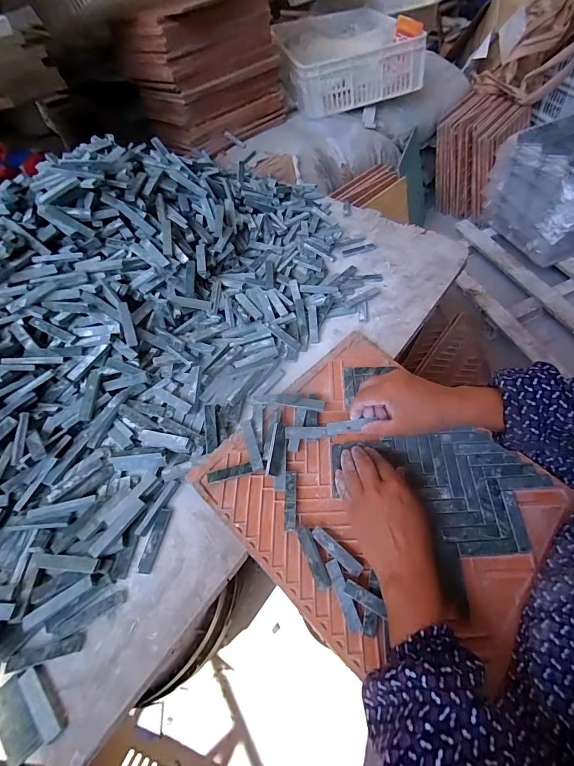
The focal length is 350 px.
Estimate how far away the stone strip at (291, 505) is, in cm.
40.8
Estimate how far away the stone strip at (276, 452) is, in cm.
43.0
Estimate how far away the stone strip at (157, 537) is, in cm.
38.9
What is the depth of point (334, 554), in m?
0.377
